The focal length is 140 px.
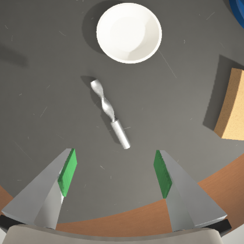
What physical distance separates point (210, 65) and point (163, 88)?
0.082 metres

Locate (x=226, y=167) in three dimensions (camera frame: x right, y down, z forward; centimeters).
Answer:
(102.0, 44.9, 109.8)

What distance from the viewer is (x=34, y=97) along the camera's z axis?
0.187 m

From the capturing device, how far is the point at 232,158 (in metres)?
0.243

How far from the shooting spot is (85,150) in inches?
8.87

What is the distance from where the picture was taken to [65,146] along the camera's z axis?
0.222 meters

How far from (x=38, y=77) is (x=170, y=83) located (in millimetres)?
188

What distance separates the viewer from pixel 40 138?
21.7cm

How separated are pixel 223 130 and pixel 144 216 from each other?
1582 mm

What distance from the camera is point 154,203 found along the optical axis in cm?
125.6

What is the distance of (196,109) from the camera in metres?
0.197

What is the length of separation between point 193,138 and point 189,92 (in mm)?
80

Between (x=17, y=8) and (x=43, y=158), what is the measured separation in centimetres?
26.5

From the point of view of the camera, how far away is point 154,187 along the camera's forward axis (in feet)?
0.868

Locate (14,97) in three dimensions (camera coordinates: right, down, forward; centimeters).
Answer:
(-17.5, -4.0, 18.6)

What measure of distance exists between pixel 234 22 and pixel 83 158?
340mm

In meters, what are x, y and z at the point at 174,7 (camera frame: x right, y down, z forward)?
(0.073, -0.151, 0.138)

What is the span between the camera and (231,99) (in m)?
0.173
